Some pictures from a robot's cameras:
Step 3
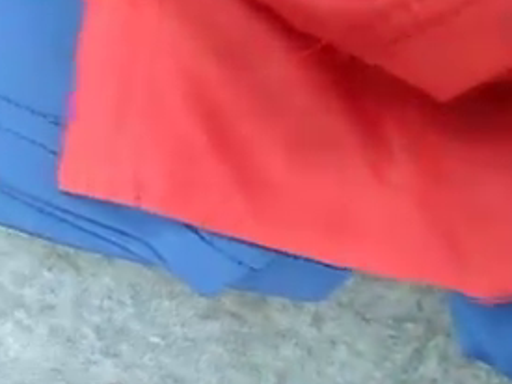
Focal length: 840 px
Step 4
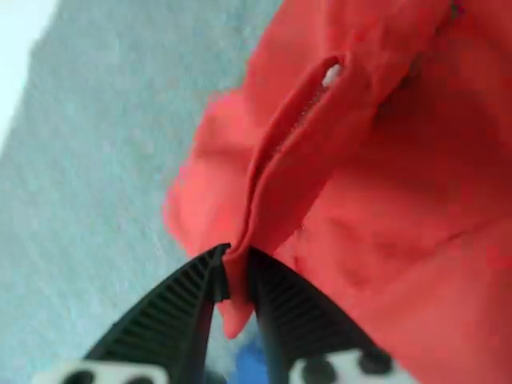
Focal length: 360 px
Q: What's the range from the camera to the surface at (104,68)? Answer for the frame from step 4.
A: It's about 13.4 in away.
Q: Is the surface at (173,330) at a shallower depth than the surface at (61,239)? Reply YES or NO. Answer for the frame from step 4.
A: YES
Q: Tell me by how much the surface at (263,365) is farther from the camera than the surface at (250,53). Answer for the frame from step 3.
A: My estimate is 1.9 in.
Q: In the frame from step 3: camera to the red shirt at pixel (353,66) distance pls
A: It's about 6.3 in away.
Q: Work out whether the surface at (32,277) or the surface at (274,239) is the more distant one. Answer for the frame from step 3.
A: The surface at (32,277).
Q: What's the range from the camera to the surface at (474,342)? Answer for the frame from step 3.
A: 6.9 in, roughly.
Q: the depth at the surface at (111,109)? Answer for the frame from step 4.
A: Depth: 13.2 in.
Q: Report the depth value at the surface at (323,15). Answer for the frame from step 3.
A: Estimated at 5.6 in.
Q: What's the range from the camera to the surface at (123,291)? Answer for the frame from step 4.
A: Looks like 13.0 in.
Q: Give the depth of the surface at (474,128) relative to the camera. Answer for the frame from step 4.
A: It's 6.9 in away.
